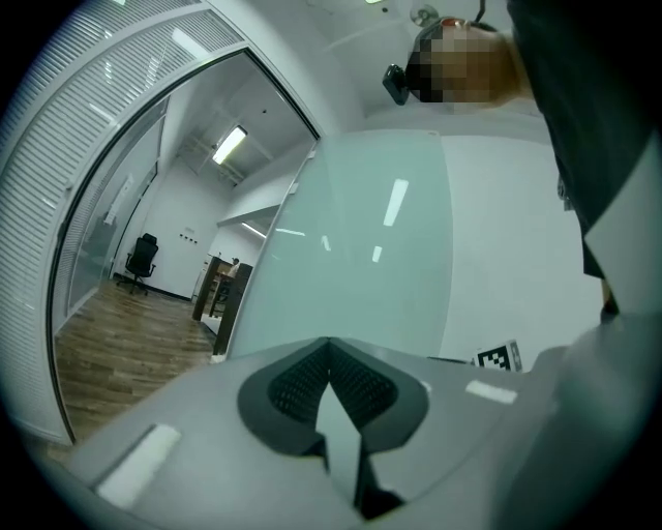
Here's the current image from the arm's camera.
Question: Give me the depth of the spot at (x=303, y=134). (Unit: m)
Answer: 2.20

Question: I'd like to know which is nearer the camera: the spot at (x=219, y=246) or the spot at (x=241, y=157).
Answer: spot at (x=241, y=157)

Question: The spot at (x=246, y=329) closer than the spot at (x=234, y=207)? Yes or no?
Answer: Yes.

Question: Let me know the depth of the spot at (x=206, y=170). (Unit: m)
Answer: 2.81

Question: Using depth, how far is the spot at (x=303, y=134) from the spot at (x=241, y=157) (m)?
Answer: 1.57

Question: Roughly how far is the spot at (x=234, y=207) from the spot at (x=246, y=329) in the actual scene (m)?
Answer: 3.02

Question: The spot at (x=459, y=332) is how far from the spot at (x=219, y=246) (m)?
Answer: 4.33

